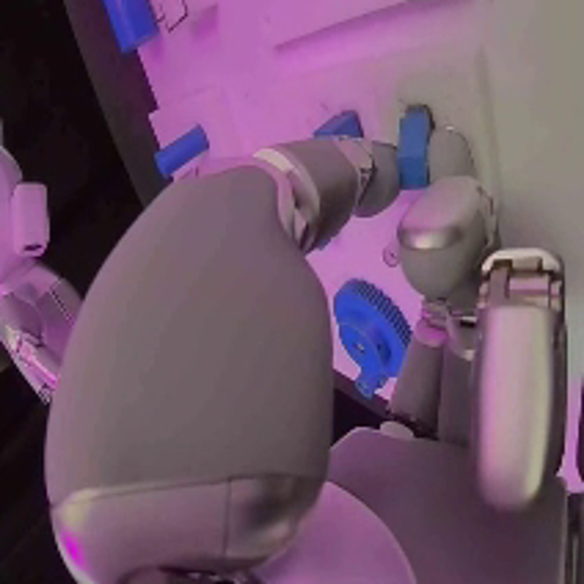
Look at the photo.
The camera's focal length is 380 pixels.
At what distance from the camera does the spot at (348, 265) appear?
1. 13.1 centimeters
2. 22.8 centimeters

2.

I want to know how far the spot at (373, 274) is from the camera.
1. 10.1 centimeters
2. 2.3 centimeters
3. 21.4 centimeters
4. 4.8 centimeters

3.

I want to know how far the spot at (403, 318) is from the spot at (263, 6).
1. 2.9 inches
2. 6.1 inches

2.

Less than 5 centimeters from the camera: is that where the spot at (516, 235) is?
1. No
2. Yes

1.

